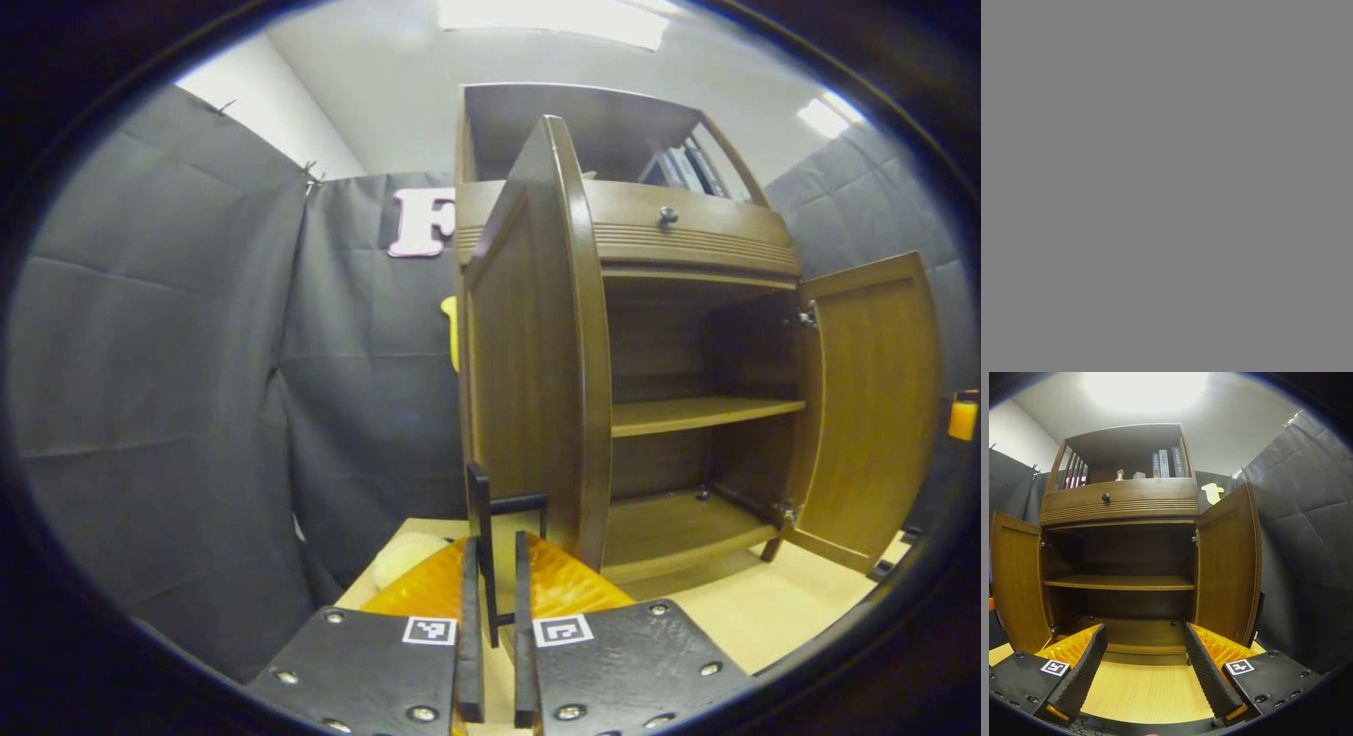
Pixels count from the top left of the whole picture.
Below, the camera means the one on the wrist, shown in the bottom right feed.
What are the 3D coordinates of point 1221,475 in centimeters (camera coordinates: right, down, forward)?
(53.5, -88.7, 140.9)

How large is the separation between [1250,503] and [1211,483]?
4.513 ft

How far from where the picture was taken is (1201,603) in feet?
1.408

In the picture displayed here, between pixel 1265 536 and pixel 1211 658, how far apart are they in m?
1.085

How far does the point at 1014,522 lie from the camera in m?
0.293

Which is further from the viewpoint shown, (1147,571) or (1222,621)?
(1147,571)

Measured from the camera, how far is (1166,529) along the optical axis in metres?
0.583

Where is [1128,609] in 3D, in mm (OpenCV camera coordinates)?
(-224, 337, 799)

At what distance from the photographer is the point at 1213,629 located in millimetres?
312

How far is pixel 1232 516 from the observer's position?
0.252 m

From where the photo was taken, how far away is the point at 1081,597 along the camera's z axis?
2.374ft

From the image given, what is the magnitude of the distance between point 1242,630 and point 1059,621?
2.157 feet

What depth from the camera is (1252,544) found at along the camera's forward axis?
199 millimetres

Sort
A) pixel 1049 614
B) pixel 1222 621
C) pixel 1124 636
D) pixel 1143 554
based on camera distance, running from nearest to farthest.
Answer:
1. pixel 1222 621
2. pixel 1049 614
3. pixel 1124 636
4. pixel 1143 554

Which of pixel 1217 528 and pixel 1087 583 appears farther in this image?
pixel 1087 583

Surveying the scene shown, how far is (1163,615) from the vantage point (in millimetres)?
819

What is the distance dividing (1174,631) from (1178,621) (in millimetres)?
118
